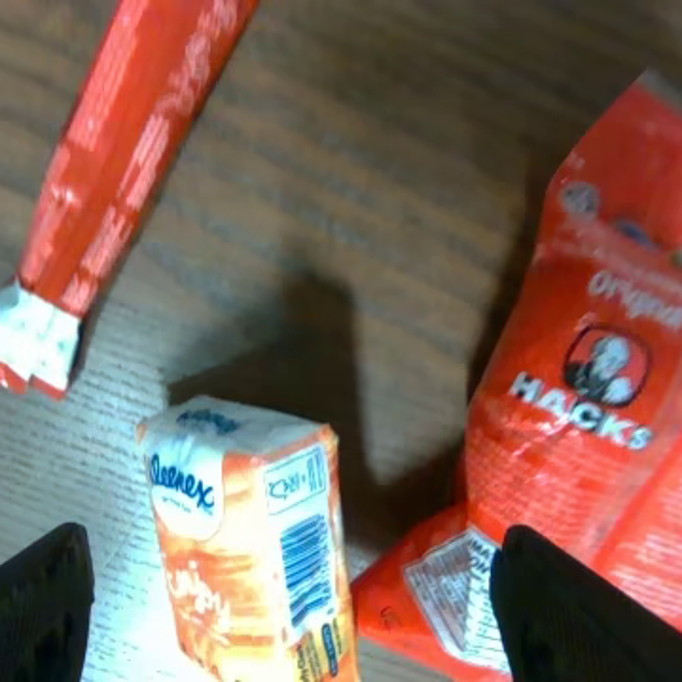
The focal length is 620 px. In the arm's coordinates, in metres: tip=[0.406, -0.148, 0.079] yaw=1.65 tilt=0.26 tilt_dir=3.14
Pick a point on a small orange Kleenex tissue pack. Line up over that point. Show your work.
Small orange Kleenex tissue pack: at (254, 552)
Spot straight below the gripper: (278, 467)
Offset right in the picture ≈ -0.005 m
Offset up in the picture ≈ -0.020 m
Picture right, in the arm's axes = (cos(yaw), sin(yaw)) = (cos(1.65), sin(1.65)) = (-0.079, 0.997)
Picture up, in the arm's axes = (-sin(yaw), cos(yaw)) = (-0.997, -0.079)
Move = offset right · picture right + offset up · picture up = -0.005 · (-0.079, 0.997) + (-0.020) · (-0.997, -0.079) = (0.020, -0.003) m
Goal = tip + move = (0.406, -0.148) + (0.020, -0.003) = (0.426, -0.151) m
Length of the move = √(0.020² + (-0.003)²) = 0.02022 m
Lined up already (within 0.02 m)? 0.02022 ≥ 0.02, so no
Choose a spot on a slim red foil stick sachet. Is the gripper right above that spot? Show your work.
Slim red foil stick sachet: at (122, 173)
Spot straight below the gripper: (278, 467)
Offset right in the picture ≈ -0.039 m
Offset up in the picture ≈ 0.063 m
Picture right, in the arm's axes = (cos(yaw), sin(yaw)) = (cos(1.65), sin(1.65)) = (-0.079, 0.997)
Picture up, in the arm's axes = (-sin(yaw), cos(yaw)) = (-0.997, -0.079)
Move = offset right · picture right + offset up · picture up = -0.039 · (-0.079, 0.997) + 0.063 · (-0.997, -0.079) = (-0.060, -0.044) m
Goal = tip + move = (0.406, -0.148) + (-0.060, -0.044) = (0.346, -0.192) m
Length of the move = √((-0.060)² + (-0.044)²) = 0.074 m
Lined up (within 0.02 m)? 0.074 ≥ 0.02, so no
